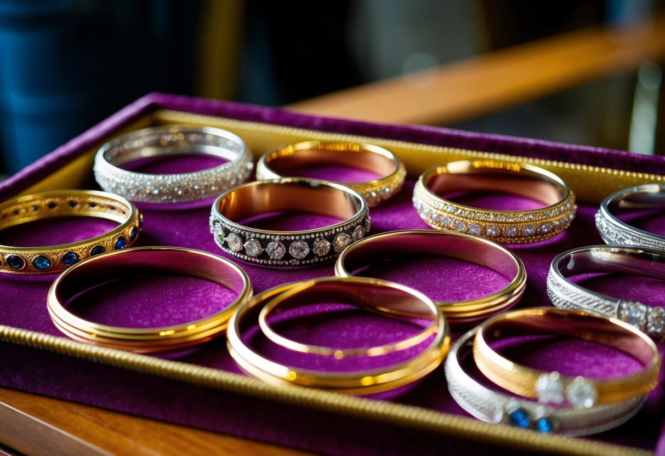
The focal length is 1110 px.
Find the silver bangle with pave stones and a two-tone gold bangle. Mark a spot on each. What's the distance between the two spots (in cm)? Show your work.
Silver bangle with pave stones: pixel (523, 408), depth ≈ 34.2 cm
Two-tone gold bangle: pixel (327, 377), depth ≈ 35.0 cm
Difference across the image ≈ 6.1 cm
Depth difference = 35.0 − 34.2 = 0.8 cm
Total distance = √(difference across the image² + depth difference²) = √(6.1² + 0.8²) = 6.2 cm
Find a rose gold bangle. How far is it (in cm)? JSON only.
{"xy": [451, 250], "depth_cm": 43.8}
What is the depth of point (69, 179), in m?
0.50
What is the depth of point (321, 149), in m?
0.51
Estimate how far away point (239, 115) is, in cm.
53.4
